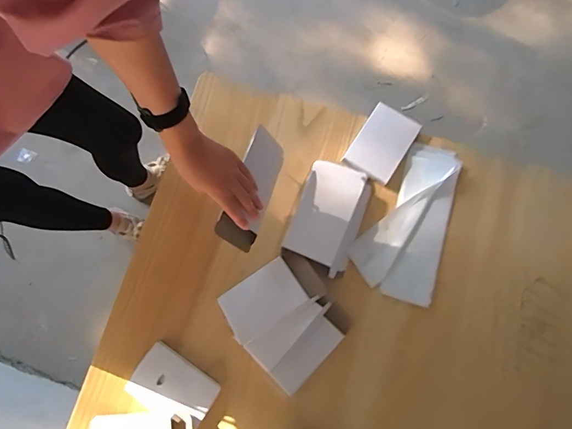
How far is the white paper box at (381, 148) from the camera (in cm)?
69.8
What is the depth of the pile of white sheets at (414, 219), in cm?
68.3
